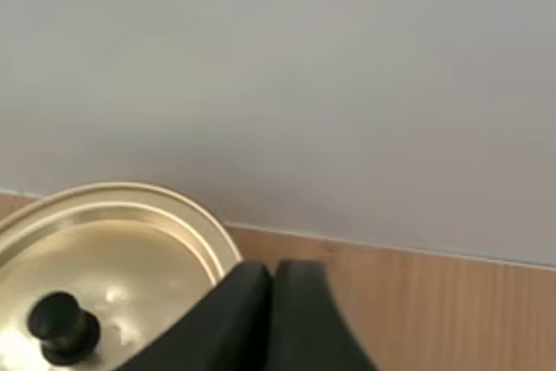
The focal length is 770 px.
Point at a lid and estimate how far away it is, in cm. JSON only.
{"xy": [96, 266], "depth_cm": 39.5}
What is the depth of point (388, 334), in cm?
42.3
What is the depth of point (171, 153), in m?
0.42
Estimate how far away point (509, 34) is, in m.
0.29
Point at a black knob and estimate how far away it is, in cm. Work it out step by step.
Position in the image: (66, 330)
Edges: (36, 303), (88, 354)
Span in pixels = sqrt((88 - 36)^2 + (354 - 303)^2) = 73 px
Physical span: about 3.4 cm
Distance = focal length * physical span / span in pixels = 770 * 3.4 / 73 = 35.9 cm
